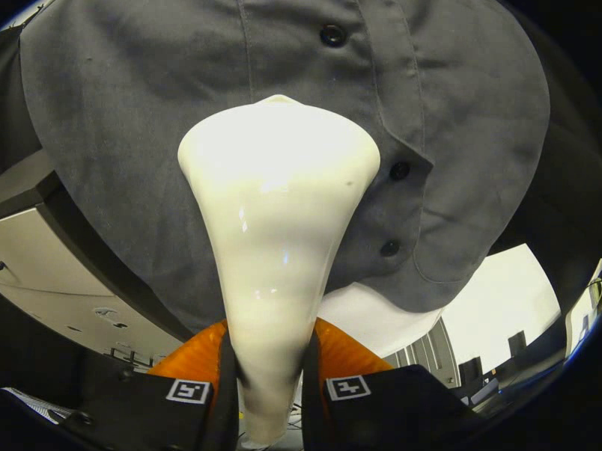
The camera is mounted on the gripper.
The point at (340, 353) is at a depth of 10 cm.
The point at (287, 342) is at a depth of 10 cm.
The point at (345, 382) is at a depth of 7 cm.
